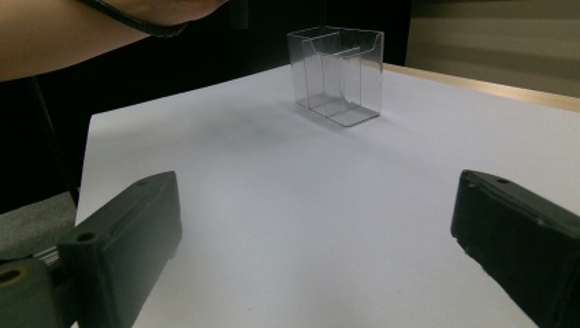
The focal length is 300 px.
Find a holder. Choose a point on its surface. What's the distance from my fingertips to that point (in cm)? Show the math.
Where the fingertips would meet: at (313, 181), depth ≈ 11.2 cm
Holder: at (338, 64), depth ≈ 32.5 cm
Ahead = object depth − fingertip depth = 32.5 − 11.2 = 21.3 cm
Right of the fingertips ≈ 4.5 cm
Down from the fingertips ≈ -11.4 cm
Total distance = √(ahead² + right² + down²) = √(21.3² + 4.5² + (-11.4)²) = 24.6 cm
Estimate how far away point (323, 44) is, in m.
0.390
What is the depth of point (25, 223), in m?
1.492
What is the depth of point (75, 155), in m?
1.182
